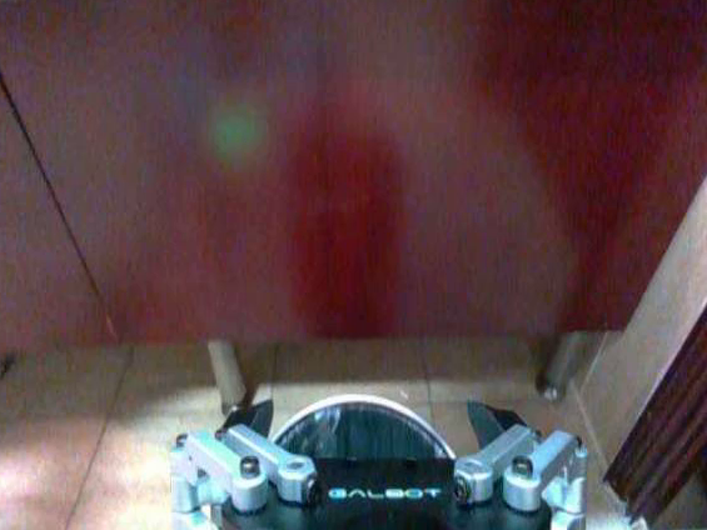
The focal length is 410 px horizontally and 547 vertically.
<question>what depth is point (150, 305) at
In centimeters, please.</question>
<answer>Looks like 55.9 cm.</answer>
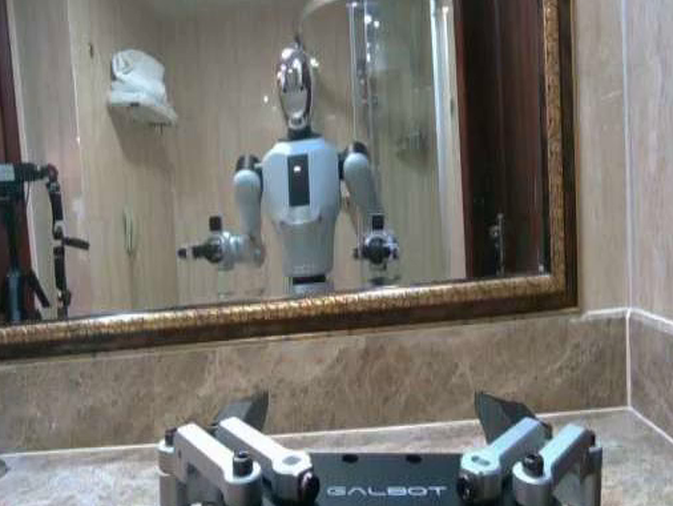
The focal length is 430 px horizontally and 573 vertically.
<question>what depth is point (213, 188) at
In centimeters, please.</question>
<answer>Looks like 308.1 cm.</answer>
